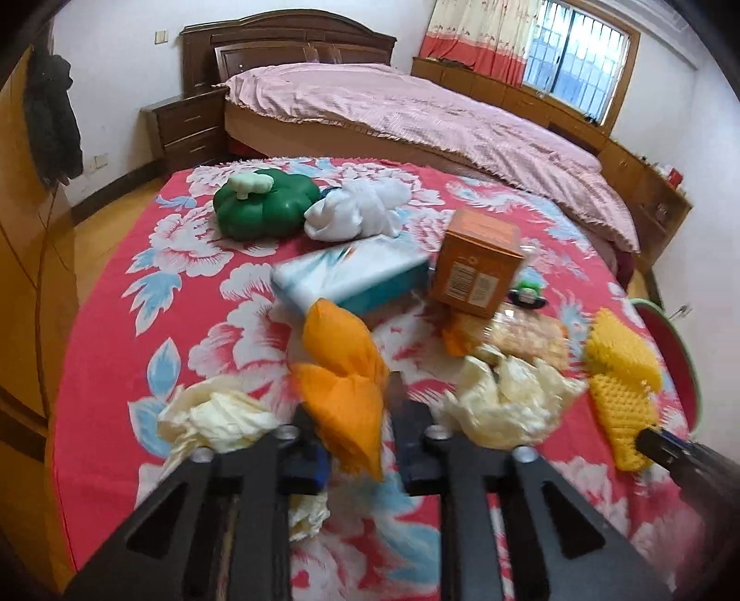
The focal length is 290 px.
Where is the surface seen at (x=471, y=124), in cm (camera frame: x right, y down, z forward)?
(41.9, -72.6, 91.4)

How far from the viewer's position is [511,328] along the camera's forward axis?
15.7 centimetres

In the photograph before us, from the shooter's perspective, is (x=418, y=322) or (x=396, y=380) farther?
(x=418, y=322)

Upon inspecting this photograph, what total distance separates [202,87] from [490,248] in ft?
6.335

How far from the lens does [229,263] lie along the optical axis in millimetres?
190

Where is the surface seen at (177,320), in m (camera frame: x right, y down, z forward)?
(-0.121, 0.009, 0.153)

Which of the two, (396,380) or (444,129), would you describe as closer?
(396,380)

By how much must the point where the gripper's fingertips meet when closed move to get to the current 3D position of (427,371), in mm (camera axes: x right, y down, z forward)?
(35, 3, 27)

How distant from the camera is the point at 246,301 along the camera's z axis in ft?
0.560

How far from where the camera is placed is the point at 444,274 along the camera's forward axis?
15.0cm

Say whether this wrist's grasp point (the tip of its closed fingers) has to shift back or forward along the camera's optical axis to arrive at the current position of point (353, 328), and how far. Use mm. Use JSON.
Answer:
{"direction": "back", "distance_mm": 25}

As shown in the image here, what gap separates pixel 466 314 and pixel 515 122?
1.865 meters

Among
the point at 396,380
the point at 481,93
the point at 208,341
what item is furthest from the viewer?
the point at 481,93

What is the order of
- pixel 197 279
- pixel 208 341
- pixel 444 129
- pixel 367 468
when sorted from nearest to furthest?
1. pixel 367 468
2. pixel 208 341
3. pixel 197 279
4. pixel 444 129

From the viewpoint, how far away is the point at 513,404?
0.101 metres

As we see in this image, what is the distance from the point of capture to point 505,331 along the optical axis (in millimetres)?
155

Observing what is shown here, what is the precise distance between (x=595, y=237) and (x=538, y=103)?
2500mm

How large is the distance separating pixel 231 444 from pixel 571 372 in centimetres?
21.6

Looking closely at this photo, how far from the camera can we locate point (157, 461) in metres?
0.099

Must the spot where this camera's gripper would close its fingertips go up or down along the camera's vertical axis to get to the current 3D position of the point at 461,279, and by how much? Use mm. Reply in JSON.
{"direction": "up", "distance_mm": 49}

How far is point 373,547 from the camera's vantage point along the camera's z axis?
0.094 m

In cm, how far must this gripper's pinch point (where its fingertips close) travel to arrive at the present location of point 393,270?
6.9

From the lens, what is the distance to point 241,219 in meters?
0.192

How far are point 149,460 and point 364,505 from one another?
0.112m

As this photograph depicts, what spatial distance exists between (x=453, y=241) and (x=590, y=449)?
6.59 inches

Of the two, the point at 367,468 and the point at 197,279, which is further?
the point at 197,279

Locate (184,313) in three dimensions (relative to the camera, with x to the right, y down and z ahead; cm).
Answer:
(-11.8, 0.5, 15.8)
